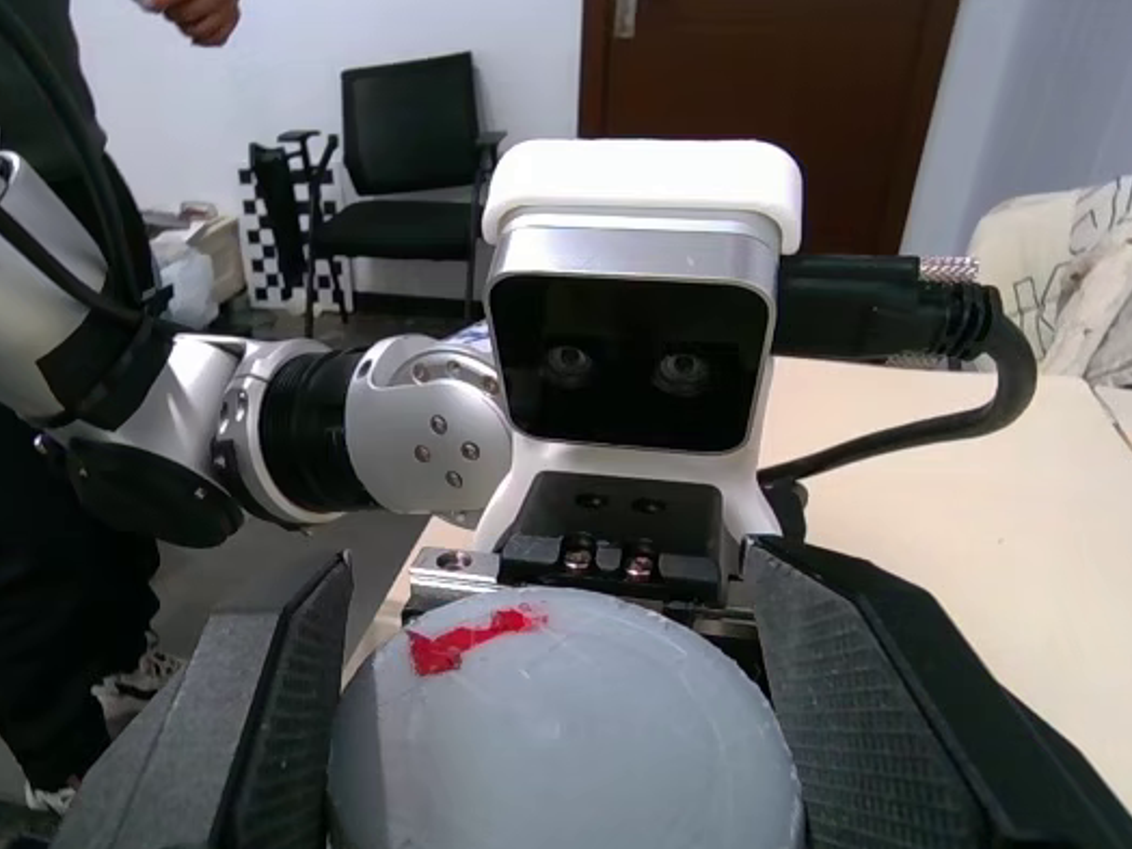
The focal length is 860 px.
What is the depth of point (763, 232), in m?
0.127
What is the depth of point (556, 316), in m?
0.136
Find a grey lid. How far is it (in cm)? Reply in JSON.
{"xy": [560, 787], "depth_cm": 8.0}
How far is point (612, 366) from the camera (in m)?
0.142
